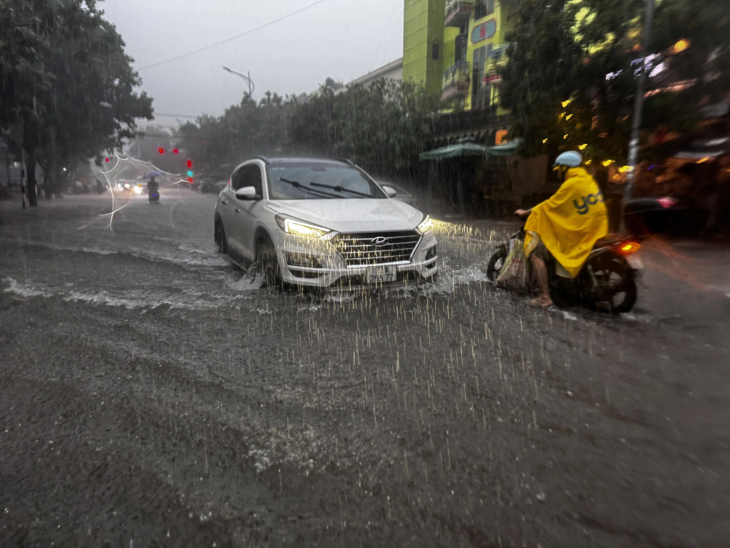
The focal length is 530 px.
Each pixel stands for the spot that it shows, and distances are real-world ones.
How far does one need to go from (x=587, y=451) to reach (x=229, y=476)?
187 cm

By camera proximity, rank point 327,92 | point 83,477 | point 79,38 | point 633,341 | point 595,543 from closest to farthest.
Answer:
point 595,543 < point 83,477 < point 633,341 < point 79,38 < point 327,92

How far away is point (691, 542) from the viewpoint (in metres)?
2.16

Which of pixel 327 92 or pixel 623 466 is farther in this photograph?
pixel 327 92

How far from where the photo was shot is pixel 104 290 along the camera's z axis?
684 cm

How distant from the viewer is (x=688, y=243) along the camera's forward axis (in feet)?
37.6

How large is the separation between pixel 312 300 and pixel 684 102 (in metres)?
10.9

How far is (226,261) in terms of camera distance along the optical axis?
29.0 ft

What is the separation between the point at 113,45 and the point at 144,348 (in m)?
27.0

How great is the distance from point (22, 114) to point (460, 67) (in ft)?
69.7

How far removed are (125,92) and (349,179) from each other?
26064 mm

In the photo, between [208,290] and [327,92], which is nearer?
[208,290]

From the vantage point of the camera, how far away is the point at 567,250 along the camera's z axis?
5.59m

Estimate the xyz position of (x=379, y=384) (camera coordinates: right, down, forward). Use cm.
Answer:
(10, 78, 378)

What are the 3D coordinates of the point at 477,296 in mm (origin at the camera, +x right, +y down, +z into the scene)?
(1362, 278, 6465)

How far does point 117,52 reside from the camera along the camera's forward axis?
27391 mm

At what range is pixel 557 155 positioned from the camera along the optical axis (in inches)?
717

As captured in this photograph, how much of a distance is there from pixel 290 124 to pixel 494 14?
498 inches

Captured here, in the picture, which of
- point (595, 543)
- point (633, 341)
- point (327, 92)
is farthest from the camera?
point (327, 92)

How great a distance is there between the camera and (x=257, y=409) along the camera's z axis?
11.1 feet

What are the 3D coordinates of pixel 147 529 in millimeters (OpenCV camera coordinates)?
(-915, 1072, 2246)

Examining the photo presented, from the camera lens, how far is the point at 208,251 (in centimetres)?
1018

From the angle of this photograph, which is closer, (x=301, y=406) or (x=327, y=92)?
(x=301, y=406)
